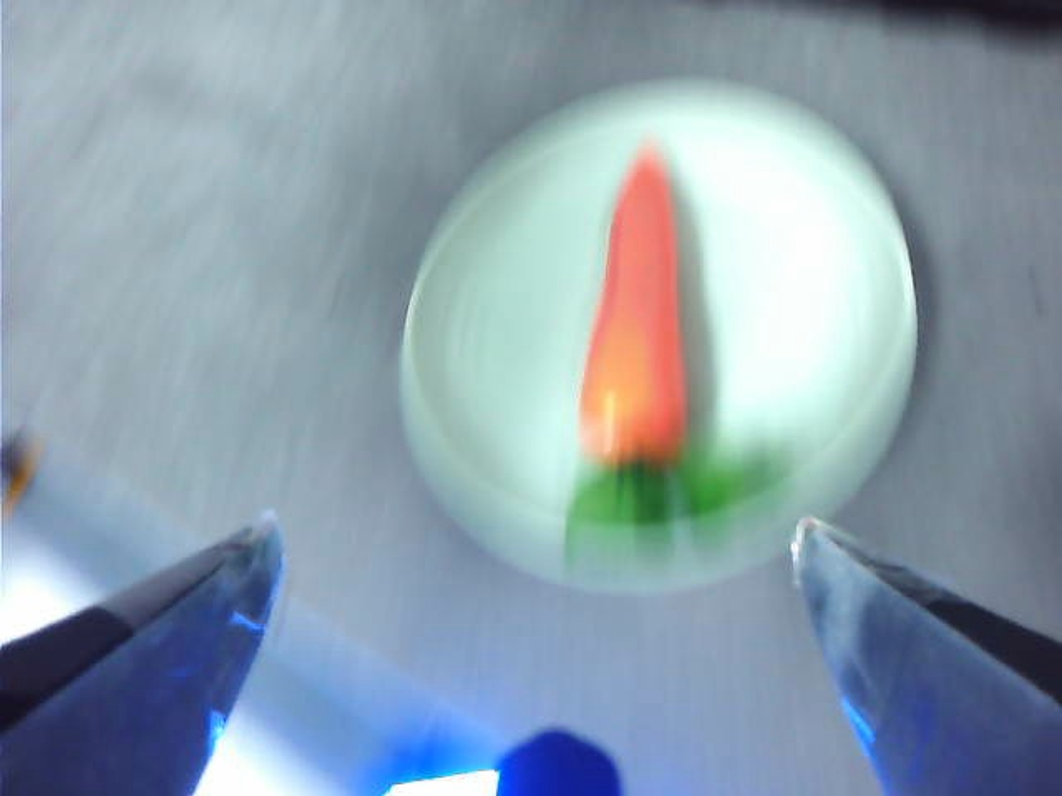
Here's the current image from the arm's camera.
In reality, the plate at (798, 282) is 8.4 in wide.
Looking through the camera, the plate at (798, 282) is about 11.4 in away.
